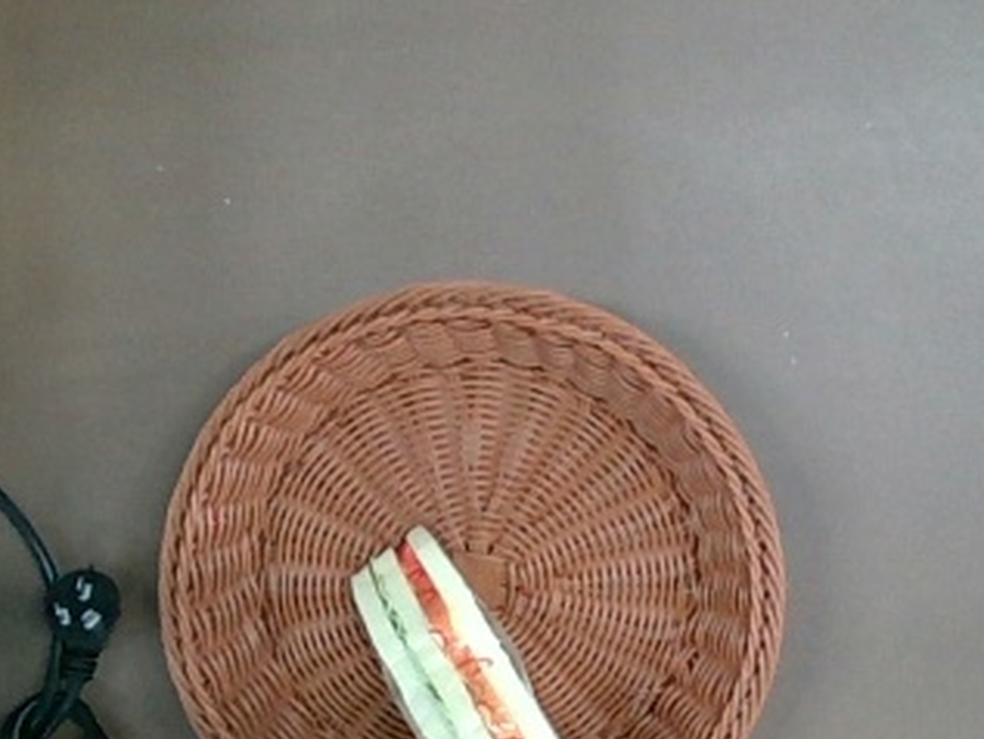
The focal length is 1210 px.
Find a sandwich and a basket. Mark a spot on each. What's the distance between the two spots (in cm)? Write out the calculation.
Sandwich: at (464, 684), depth ≈ 52.9 cm
Basket: at (315, 653), depth ≈ 60.9 cm
Offset in the image plane ≈ 8.3 cm
Depth offset = 60.9 - 52.9 = 8.0 cm
Total distance = √(offset in the image plane² + depth offset²) = √(8.3² + 8.0²) = 11.5 cm
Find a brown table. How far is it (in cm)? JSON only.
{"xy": [824, 29], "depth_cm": 58.7}
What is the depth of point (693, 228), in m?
0.598
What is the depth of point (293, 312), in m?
0.599
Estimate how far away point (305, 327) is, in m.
0.547
